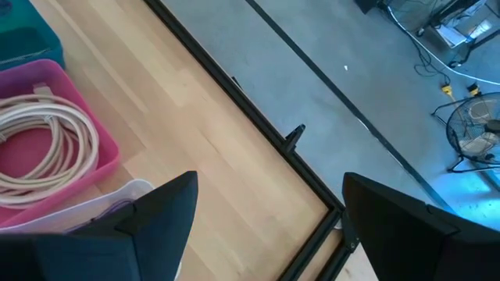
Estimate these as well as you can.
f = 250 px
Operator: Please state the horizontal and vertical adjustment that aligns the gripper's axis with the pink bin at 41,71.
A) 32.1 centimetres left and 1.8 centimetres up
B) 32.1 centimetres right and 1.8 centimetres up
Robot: A
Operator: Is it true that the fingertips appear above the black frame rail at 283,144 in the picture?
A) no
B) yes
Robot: A
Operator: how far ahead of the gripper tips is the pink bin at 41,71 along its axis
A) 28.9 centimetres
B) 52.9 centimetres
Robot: A
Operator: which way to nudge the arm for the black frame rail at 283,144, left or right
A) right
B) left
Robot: A
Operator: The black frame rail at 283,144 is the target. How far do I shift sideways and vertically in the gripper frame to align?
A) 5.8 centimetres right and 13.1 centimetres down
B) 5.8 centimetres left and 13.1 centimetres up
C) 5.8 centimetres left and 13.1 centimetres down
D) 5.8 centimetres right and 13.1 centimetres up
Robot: A
